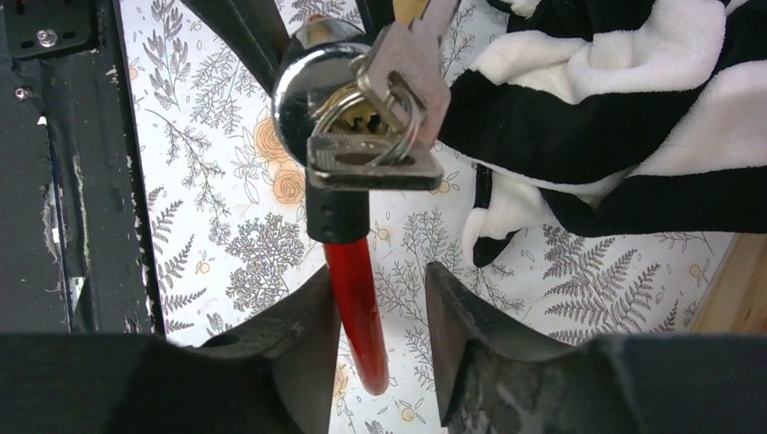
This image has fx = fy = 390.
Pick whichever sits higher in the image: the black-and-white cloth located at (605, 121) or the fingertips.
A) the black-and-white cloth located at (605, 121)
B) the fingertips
A) the black-and-white cloth located at (605, 121)
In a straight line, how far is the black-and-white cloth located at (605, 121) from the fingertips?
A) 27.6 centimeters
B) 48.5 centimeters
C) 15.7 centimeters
C) 15.7 centimeters
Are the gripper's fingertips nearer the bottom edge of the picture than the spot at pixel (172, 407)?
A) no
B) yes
A) no
